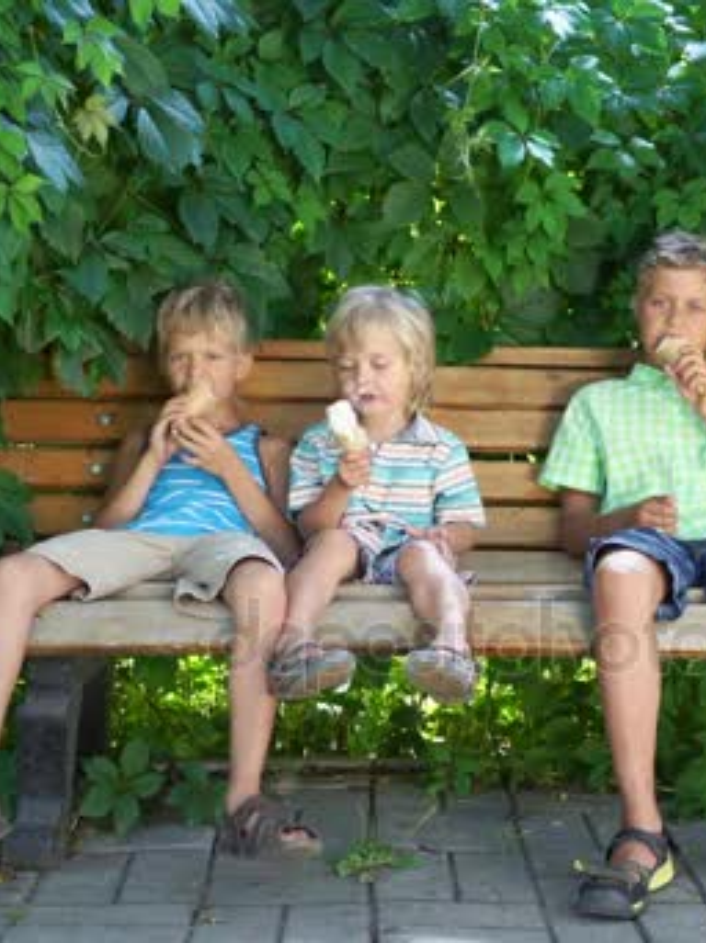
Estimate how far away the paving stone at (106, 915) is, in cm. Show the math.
Endpoints: (25, 915), (190, 915)
Real span ≈ 30.0 cm
Span in pixels = 190 - 25 = 165 px
Focal length ≈ 1750 px
Distance from the camera = focal length · real span / span in pixels = 1750 · 30.0 / 165 = 318.2 cm
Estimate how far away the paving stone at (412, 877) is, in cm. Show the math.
Endpoints: (375, 883), (453, 883)
Real span ≈ 15.3 cm
Span in pixels = 453 - 375 = 78 px
Distance from the camera = focal length · real span / span in pixels = 1750 · 15.3 / 78 = 343.3 cm
